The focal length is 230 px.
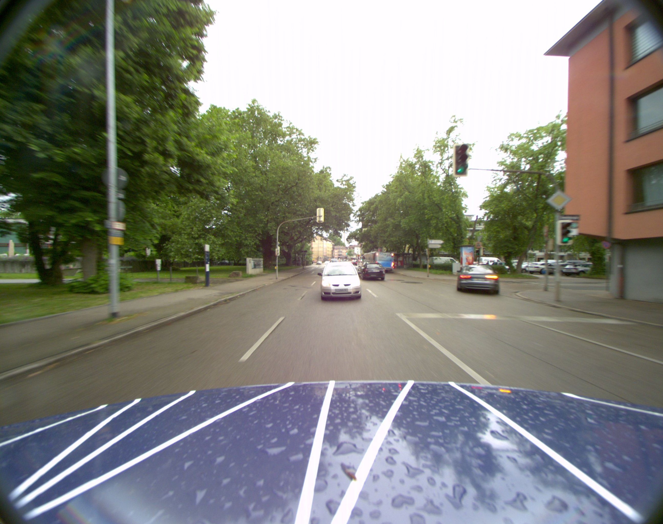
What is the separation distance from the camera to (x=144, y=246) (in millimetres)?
10394

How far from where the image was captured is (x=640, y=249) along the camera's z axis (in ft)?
28.8

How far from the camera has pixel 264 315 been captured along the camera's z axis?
7.76 meters

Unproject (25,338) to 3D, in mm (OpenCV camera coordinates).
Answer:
(-6797, 1626, 5150)

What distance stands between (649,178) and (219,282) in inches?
922

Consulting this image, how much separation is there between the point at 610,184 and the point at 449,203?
56.4 feet

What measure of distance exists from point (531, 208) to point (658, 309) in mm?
18737

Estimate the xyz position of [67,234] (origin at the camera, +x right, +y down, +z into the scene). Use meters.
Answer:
(-10.71, -1.20, 9.42)

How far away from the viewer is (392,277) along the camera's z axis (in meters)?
23.7

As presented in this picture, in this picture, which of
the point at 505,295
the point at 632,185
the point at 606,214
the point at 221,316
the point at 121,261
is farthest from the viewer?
the point at 121,261

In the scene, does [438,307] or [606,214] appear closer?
[438,307]

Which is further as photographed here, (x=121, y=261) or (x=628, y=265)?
(x=121, y=261)

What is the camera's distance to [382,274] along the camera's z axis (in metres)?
17.2

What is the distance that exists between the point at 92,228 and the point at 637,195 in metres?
23.6

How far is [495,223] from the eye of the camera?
25.3 m

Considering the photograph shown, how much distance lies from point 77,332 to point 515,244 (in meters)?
33.2

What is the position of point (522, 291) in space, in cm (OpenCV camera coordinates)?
(1143, 160, 1401)

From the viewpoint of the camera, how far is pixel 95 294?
9.37m

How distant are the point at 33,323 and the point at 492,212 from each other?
3441 cm

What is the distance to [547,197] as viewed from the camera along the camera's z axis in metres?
21.8

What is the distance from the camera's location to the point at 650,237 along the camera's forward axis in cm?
823

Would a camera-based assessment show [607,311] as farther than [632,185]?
No

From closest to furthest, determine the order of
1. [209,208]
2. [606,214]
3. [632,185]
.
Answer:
1. [632,185]
2. [606,214]
3. [209,208]
